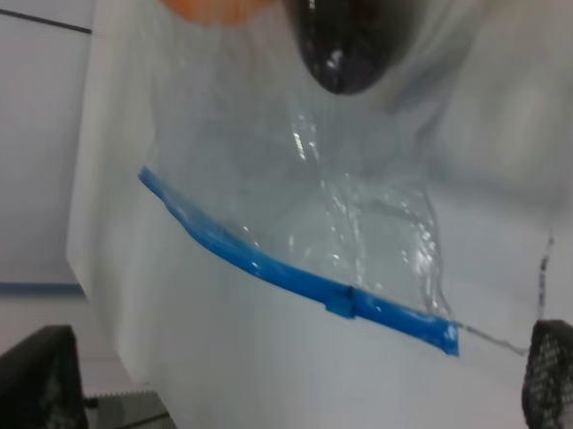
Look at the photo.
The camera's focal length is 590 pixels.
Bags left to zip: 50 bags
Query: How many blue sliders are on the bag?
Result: Just one
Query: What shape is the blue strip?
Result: It is long, thin and slightly curved.
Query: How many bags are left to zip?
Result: There are 50 bags left to zip.
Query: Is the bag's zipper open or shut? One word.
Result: Shut
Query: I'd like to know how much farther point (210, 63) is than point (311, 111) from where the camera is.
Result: Relative to the camera, point (210, 63) is deeper than point (311, 111) by 13.3 cm.
